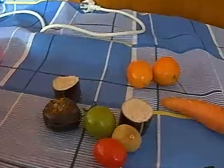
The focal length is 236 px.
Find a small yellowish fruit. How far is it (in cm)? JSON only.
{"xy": [127, 137], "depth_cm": 21.9}
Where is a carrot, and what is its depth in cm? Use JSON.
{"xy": [206, 115], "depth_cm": 24.9}
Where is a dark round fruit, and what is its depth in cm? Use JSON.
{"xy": [61, 114], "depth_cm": 24.0}
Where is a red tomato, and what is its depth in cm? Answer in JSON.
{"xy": [109, 153], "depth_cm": 20.6}
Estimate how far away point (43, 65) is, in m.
0.35
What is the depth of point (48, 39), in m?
0.38
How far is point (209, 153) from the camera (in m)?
0.23
